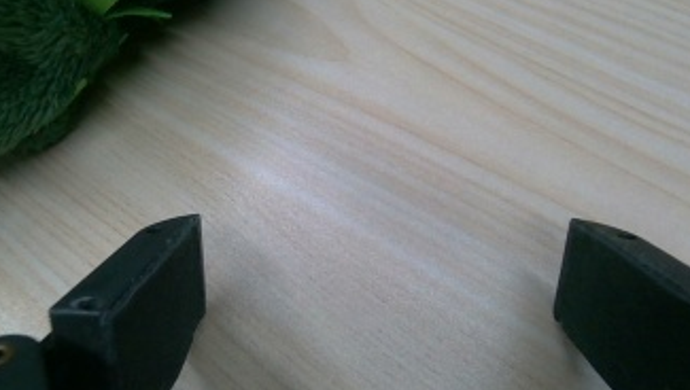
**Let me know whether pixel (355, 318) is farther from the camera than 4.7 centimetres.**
Yep

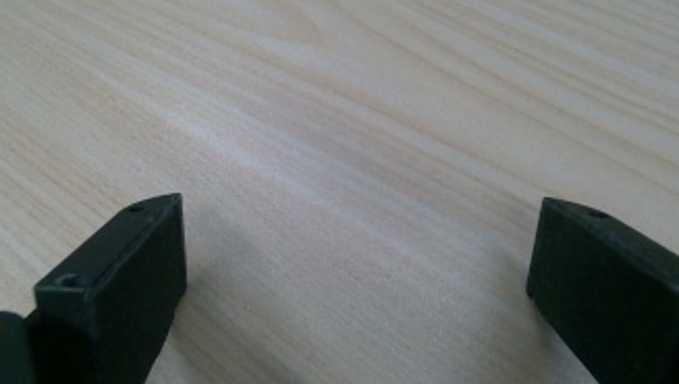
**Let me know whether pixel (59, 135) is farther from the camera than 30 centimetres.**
Nope

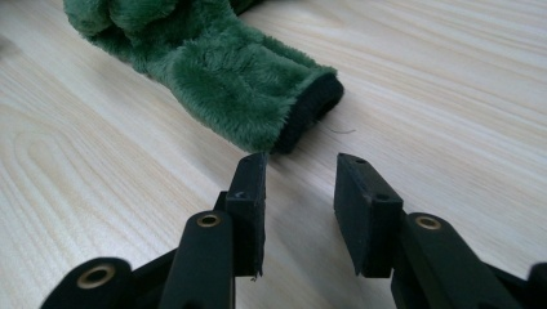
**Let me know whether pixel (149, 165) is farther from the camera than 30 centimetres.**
Nope

